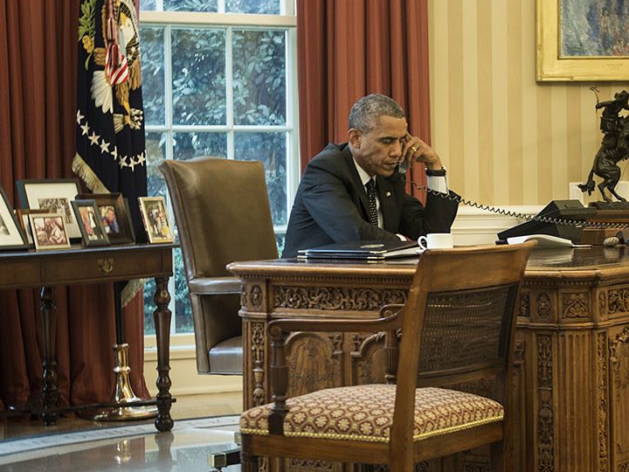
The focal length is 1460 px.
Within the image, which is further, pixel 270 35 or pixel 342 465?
pixel 270 35

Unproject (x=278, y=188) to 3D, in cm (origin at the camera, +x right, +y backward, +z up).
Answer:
(-19, -762, 25)

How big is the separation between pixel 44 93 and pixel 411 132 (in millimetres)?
1949

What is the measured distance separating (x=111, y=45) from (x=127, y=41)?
0.08 metres

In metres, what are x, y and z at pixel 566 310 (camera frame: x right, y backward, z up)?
(0.64, -3.71, -0.19)

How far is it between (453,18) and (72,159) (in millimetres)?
2280

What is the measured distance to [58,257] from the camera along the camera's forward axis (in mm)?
5855

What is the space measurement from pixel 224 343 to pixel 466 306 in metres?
1.59

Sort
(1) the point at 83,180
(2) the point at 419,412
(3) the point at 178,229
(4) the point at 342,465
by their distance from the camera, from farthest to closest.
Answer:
(1) the point at 83,180
(3) the point at 178,229
(4) the point at 342,465
(2) the point at 419,412

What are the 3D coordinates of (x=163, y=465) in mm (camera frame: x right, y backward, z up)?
(-557, -5478, -849)

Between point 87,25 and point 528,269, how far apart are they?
3305 millimetres

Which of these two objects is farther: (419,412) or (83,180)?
(83,180)

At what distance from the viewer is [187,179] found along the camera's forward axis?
514 centimetres

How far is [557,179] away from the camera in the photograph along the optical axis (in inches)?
304

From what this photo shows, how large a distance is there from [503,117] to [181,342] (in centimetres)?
207

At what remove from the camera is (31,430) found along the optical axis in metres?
6.32

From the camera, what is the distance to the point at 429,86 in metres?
7.70

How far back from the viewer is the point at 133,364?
22.6 feet

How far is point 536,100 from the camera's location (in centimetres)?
773

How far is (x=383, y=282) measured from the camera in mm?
3861

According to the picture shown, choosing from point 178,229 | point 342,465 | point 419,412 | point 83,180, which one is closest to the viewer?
point 419,412

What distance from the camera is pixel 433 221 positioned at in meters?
5.29

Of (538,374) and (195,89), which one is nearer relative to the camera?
(538,374)
